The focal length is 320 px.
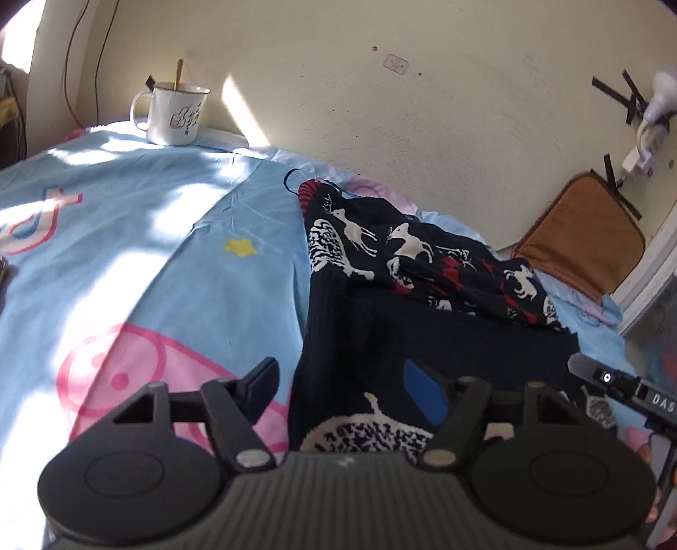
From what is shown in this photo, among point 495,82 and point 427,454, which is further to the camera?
point 495,82

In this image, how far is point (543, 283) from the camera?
506 millimetres

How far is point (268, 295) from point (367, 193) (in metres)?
0.301

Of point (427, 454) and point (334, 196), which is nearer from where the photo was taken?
point (427, 454)

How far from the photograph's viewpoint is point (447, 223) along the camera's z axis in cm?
47.4

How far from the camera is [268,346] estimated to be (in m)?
0.197

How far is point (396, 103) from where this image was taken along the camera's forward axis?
1.356ft

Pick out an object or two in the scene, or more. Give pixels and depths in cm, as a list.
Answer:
- dark navy knitted garment [432, 313]: 28.2 cm
- light blue cartoon pig sheet [140, 270]: 19.4 cm
- white enamel mug [174, 113]: 33.2 cm

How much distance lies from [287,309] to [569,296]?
0.558 m

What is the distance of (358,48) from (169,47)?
31.1cm

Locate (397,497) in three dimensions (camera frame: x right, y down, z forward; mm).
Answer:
(9, 37, 48)

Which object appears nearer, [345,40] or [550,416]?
[550,416]

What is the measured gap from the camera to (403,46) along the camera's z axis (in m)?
0.352

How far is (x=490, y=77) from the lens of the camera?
367 millimetres

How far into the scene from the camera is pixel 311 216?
11.71 inches

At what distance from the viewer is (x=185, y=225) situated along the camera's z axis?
0.813ft

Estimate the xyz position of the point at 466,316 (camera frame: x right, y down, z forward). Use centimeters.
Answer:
(12.0, 2.6, 29.8)

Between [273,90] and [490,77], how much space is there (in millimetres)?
336
